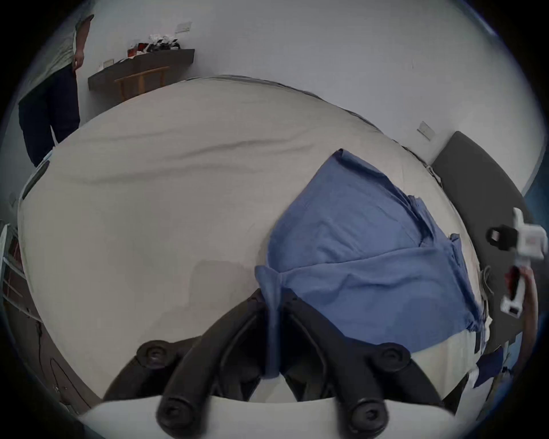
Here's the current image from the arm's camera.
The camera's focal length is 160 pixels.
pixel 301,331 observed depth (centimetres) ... 6.5
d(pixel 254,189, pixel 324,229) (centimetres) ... 10.7
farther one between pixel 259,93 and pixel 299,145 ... pixel 259,93
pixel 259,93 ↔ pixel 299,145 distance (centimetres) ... 50.5
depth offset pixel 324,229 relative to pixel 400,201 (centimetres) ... -9.9
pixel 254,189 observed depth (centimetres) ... 21.9
